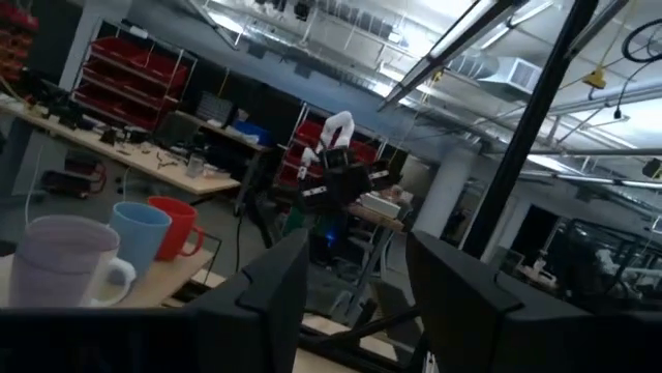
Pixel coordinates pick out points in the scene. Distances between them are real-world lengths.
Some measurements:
[request] Between pixel (x=565, y=102) and pixel (x=370, y=79), how far is it?
[reply] 2.25 m.
[request] how far away is pixel (x=370, y=79) from the camera in this shot
[reply] 4.48 m.
[request] How far into the scene is pixel (x=420, y=69), counting from the camera?
[reply] 3.48 m.
[request] need distance pixel (x=236, y=68) to pixel (x=420, y=69)
[reply] 2.52 m.
[request] Could you estimate how far pixel (x=236, y=68) is from the camera?
[reply] 4.57 m.
[request] Which has the lower depth value, pixel (x=629, y=79) or pixel (x=325, y=30)?
[reply] Pixel (x=629, y=79).
[request] How far off is pixel (x=565, y=102) from whoever took this picture?
[reply] 3.53 m.
